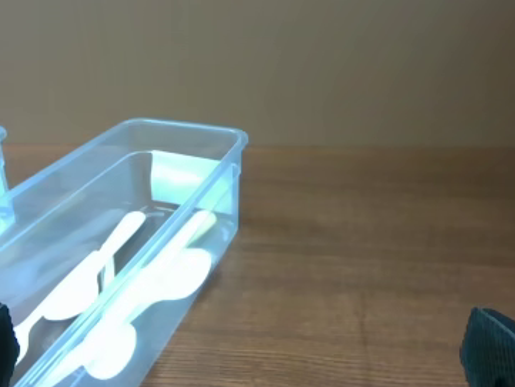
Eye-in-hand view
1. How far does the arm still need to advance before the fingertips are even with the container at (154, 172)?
~34.8 cm
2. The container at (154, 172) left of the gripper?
Yes
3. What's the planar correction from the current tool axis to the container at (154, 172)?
Left by 8.7 cm, then down by 13.6 cm
